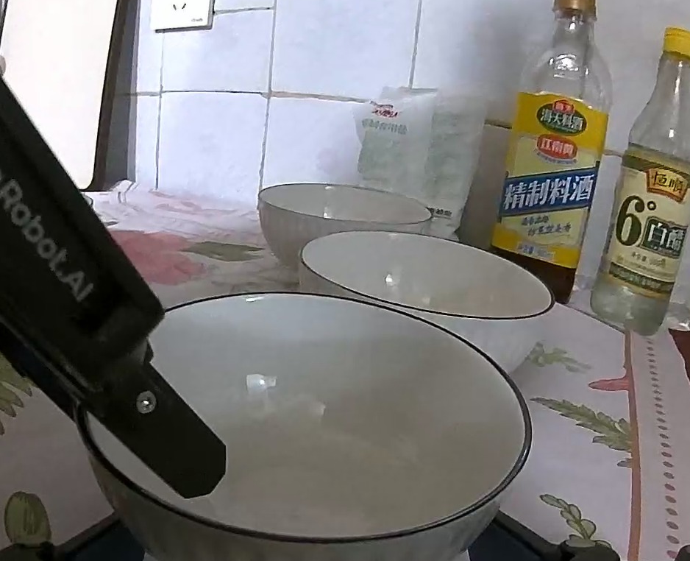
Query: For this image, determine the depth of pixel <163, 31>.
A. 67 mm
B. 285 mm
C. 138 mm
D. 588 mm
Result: D. 588 mm
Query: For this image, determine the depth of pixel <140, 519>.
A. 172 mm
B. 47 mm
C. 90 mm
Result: C. 90 mm
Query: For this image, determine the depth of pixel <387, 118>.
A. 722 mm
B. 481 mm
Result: B. 481 mm
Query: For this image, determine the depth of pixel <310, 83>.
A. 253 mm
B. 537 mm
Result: B. 537 mm
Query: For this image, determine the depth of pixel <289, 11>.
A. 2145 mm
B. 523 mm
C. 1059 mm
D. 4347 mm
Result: B. 523 mm
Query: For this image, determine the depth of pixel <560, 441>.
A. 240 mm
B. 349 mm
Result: A. 240 mm
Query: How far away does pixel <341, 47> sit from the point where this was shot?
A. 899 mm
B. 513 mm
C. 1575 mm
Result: B. 513 mm
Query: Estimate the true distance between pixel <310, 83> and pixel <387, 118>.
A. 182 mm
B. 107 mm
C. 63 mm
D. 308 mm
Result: B. 107 mm
